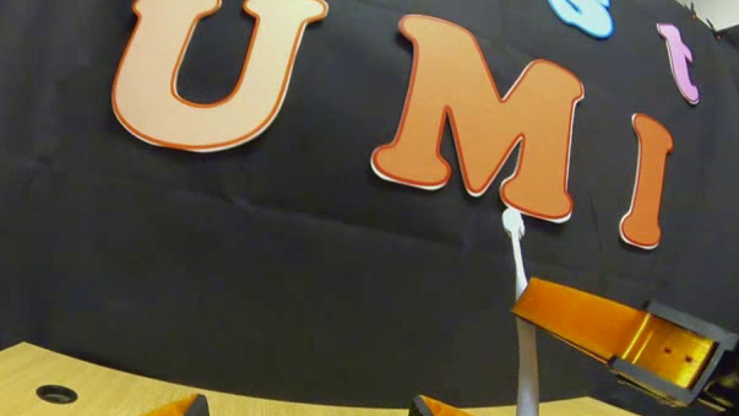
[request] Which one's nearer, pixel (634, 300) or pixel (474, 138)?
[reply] pixel (474, 138)
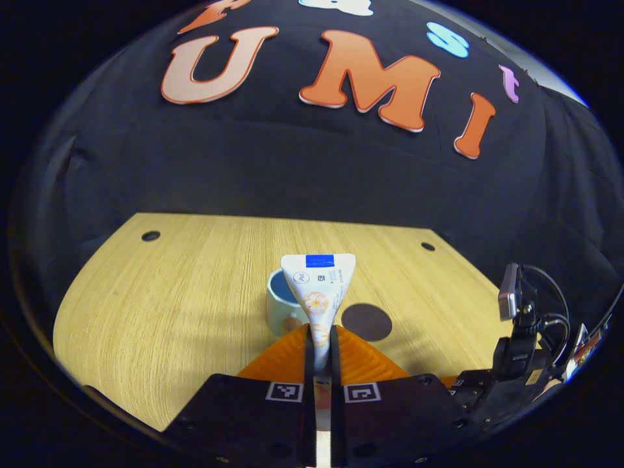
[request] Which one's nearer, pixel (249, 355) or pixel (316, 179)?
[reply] pixel (249, 355)
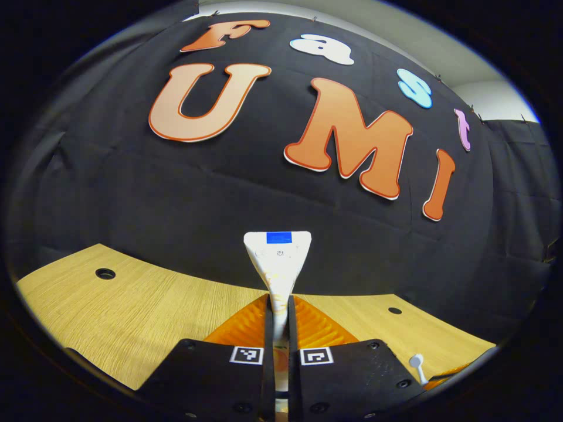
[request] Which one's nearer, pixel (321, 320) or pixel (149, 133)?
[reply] pixel (321, 320)
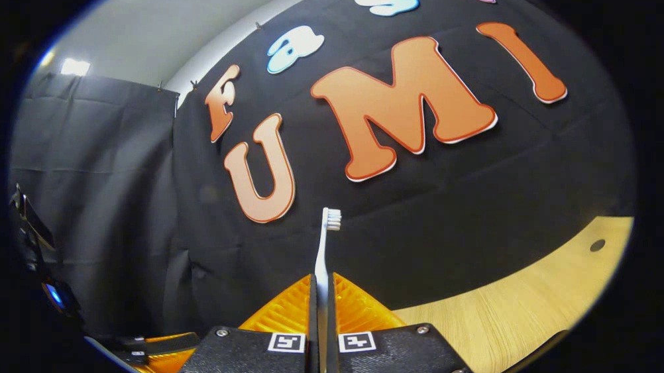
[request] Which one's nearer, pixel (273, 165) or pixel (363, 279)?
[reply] pixel (363, 279)
